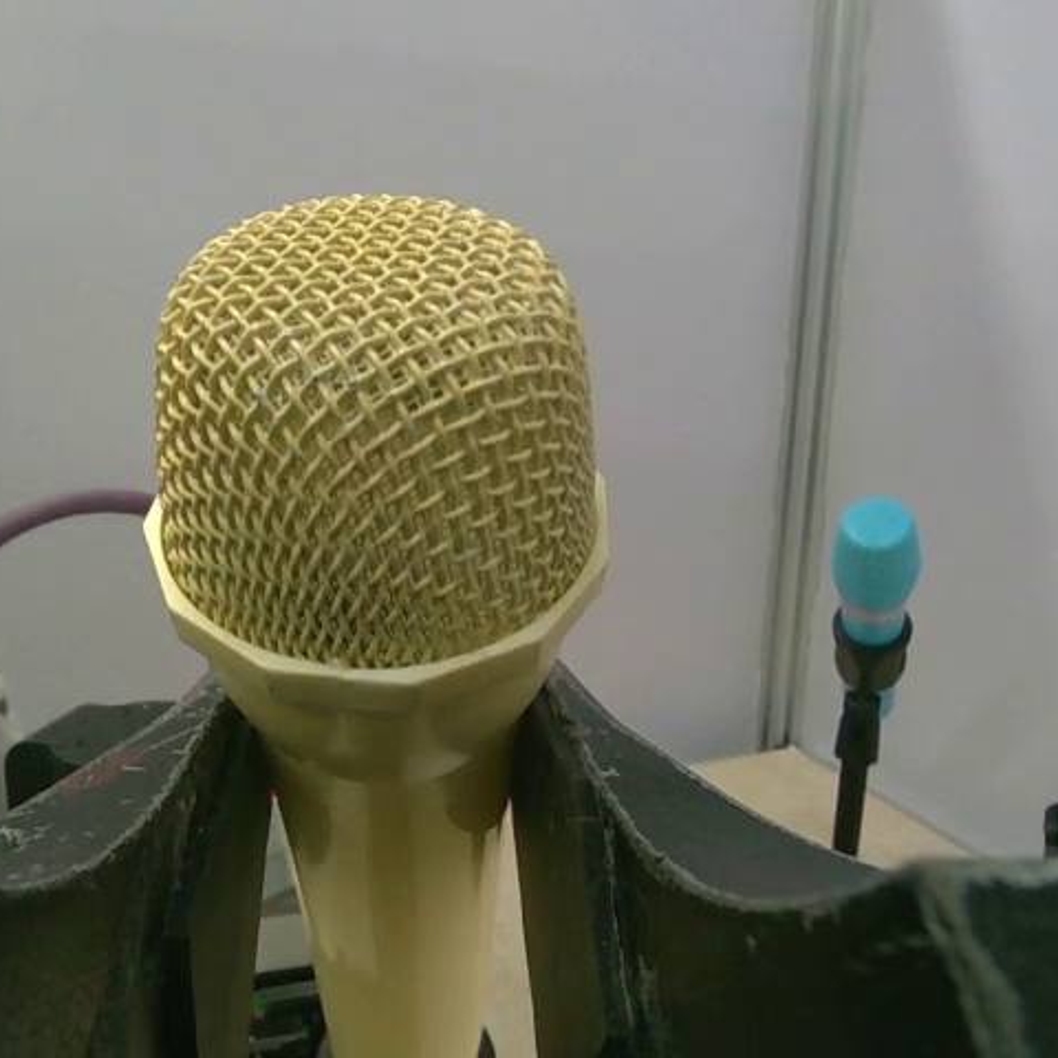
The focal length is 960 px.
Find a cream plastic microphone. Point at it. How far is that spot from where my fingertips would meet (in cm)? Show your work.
Where the fingertips would meet: at (400, 667), depth ≈ 14.9 cm
Cream plastic microphone: at (375, 523), depth ≈ 9.0 cm
Forward = object depth − fingertip depth = 9.0 − 14.9 = -5.9 cm
Right of the fingertips ≈ -0.1 cm
Down from the fingertips ≈ -2.2 cm
Distance = √(forward² + right² + down²) = √((-5.9)² + (-0.1)² + (-2.2)²) = 6.3 cm
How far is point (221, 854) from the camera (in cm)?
9.6
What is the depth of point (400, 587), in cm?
9.2
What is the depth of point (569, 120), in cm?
75.5
